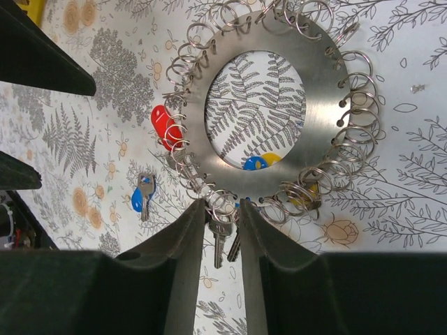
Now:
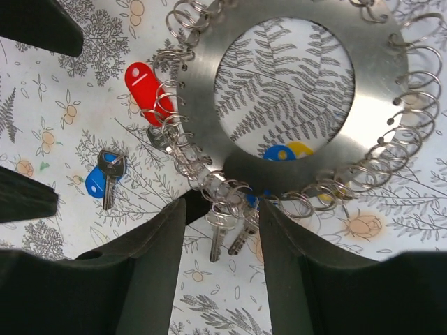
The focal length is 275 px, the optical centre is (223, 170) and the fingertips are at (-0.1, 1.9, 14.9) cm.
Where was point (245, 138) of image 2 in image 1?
[231, 154]
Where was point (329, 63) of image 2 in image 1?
[285, 81]
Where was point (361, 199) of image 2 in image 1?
[333, 203]
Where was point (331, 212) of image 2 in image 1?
[308, 217]
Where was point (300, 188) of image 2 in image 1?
[273, 193]
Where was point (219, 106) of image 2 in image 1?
[211, 130]
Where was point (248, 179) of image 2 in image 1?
[233, 188]
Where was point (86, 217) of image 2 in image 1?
[133, 228]
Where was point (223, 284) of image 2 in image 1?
[227, 291]
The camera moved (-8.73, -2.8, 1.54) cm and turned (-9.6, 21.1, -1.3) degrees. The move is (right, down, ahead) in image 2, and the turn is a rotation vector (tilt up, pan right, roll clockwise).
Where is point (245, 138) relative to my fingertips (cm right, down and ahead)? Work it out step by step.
Same point in image 1: (231, 154)
Lens distortion: small
Without the rotation = (231, 154) rotated by (9.6, -21.1, 1.3) degrees = (126, 103)
Disparity in x = 126 - 245 = -119 px
Pixels from centre = 126 - 223 = -97 px
Depth = (focal length * move right - pixels from centre * move ahead) / disparity = (275 * (-8.73) - (-97) * 1.54) / (-119) = (-2400.75 - (-149.38)) / (-119) = -2251.37 / (-119) = 18.9 cm
Right of the camera = (x - centre x) * depth / focal length = (245 - 223) * 18.9 / 275 = 1.5 cm
Down from the camera = (y - centre y) * depth / focal length = (138 - 170) * 18.9 / 275 = -2.2 cm
From the fingertips = (right, down, depth) - fingertips = (1.5, -2.2, 18.9) - (-0.1, 1.9, 14.9) = (1.6, -4.1, 4.0) cm
Would closing now pinch that exact spot? no
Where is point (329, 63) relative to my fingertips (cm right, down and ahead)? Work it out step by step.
Same point in image 1: (285, 81)
Lens distortion: small
Without the rotation = (285, 81) rotated by (9.6, -21.1, 1.3) degrees = (186, 29)
Disparity in x = 186 - 329 = -143 px
Pixels from centre = 186 - 223 = -37 px
Depth = (focal length * move right - pixels from centre * move ahead) / disparity = (275 * (-8.73) - (-37) * 1.54) / (-143) = (-2400.75 - (-56.98)) / (-143) = -2343.77 / (-143) = 16.4 cm
Right of the camera = (x - centre x) * depth / focal length = (329 - 223) * 16.4 / 275 = 6.3 cm
Down from the camera = (y - centre y) * depth / focal length = (63 - 170) * 16.4 / 275 = -6.4 cm
From the fingertips = (right, down, depth) - fingertips = (6.3, -6.4, 16.4) - (-0.1, 1.9, 14.9) = (6.4, -8.3, 1.5) cm
Would closing now pinch that exact spot? no
